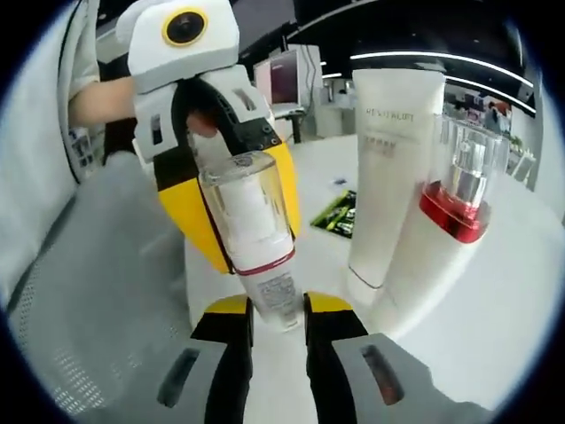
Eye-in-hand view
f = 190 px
Has the white tube at pixel (388,168) got more than 3.8 centimeters of space between it and the camera? Reply YES or NO. YES.
Need depth of the spot at (371,205) from the camera. 11.2 centimeters.
Let me know the depth of the spot at (143,177). 27.7 centimeters.
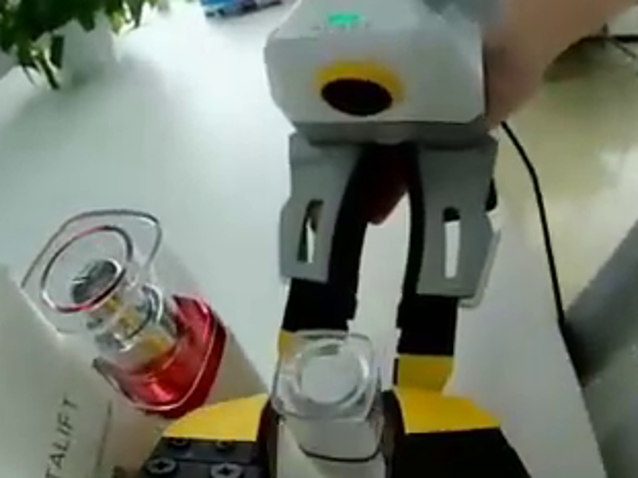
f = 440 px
Has the red-based bottle at pixel (138,314) got more than 7 centimeters of space between it and the camera? Reply YES or NO. YES.
Need depth of the spot at (384,351) from the camera. 25.0 centimeters.
Let me know the depth of the white box at pixel (11,433). 5.5 centimeters.
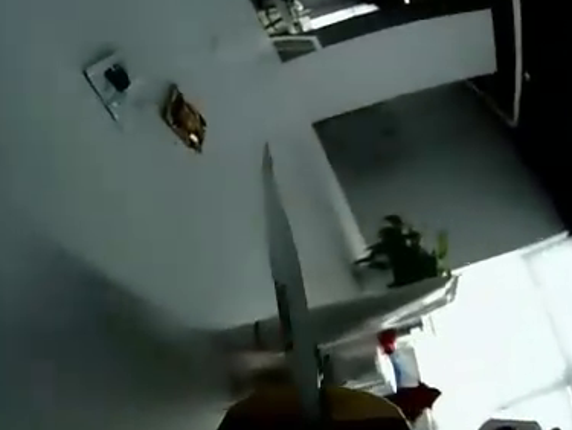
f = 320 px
Has the spot at (443,381) got more than 400 centimeters of space between it and the camera? Reply YES or NO. NO.
Need depth of the socket plate at pixel (110,80) from the camera. 21.0 centimeters.
Let me know the depth of the potted plant at pixel (403,252). 102.5 centimeters.
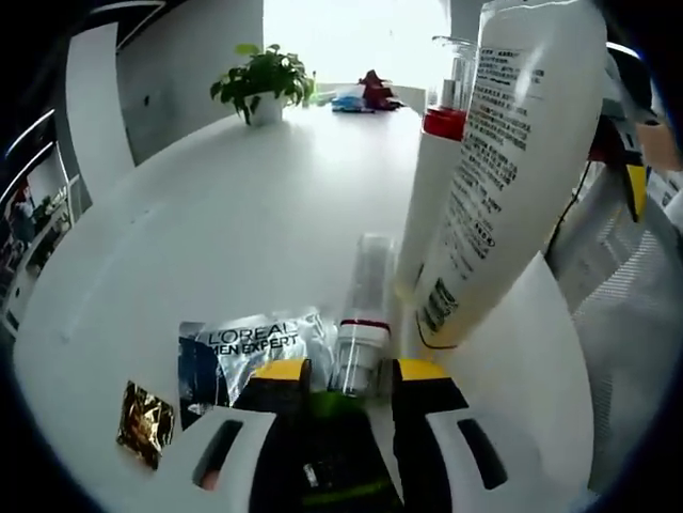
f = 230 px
Has the dark green packet at pixel (331,410) got more than 7 centimeters of space between it and the camera? Reply YES or NO. YES.
Need depth of the red collar at pixel (444,124) from the camera. 7.9 centimeters.
Let me know the depth of the round white table at pixel (215,214). 25.8 centimeters.
